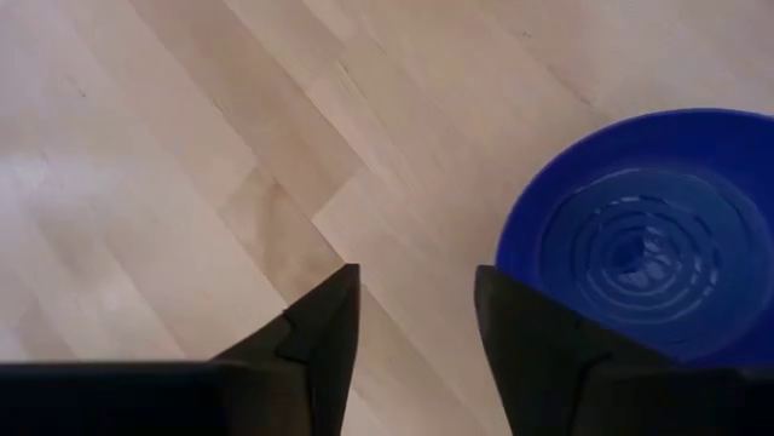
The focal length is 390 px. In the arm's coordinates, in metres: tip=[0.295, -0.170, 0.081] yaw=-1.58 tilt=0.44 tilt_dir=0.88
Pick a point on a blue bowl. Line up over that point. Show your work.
Blue bowl: at (635, 237)
Spot straight below the gripper: (471, 236)
Gap right in the image ≈ 0.073 m
Gap up in the image ≈ 0.003 m
Image right, in the arm's axes = (cos(yaw), sin(yaw)) = (cos(-1.58), sin(-1.58)) = (-0.009, -1.000)
Image up, in the arm's axes = (-sin(yaw), cos(yaw)) = (1.000, -0.009)
Move = gap right · image right + gap up · image up = 0.073 · (-0.009, -1.000) + 0.003 · (1.000, -0.009) = (0.002, -0.073) m
Target = tip + move = (0.295, -0.170) + (0.002, -0.073) = (0.297, -0.243) m
Distance to move = √(0.002² + (-0.073)²) = 0.073 m
Already lined up (within 0.02 m)? 0.073 ≥ 0.02, so no
